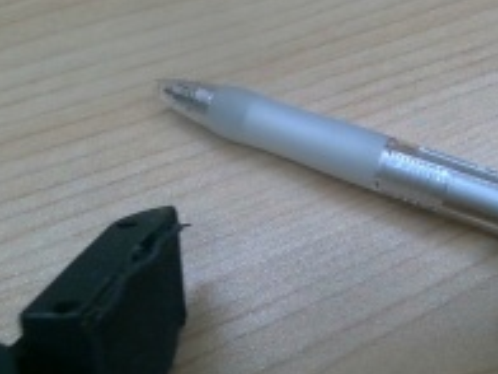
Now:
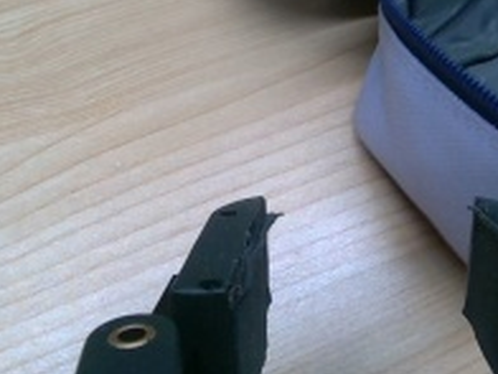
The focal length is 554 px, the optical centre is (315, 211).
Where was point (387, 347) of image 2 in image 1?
out of view
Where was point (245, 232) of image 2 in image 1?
on the gripper
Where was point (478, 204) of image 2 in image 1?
on the gripper
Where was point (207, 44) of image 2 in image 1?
out of view
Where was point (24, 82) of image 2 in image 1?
out of view
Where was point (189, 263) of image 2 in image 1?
on the gripper
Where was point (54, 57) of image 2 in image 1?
out of view
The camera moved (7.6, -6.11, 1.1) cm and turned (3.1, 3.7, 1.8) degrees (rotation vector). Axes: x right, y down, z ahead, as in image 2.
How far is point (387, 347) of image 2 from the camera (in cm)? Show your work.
In image 1: out of view, so can't triangulate
Depth ~ 13.3 cm
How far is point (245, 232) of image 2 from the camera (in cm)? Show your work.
In image 1: it moves with the camera, so can't triangulate
Depth ~ 8.8 cm
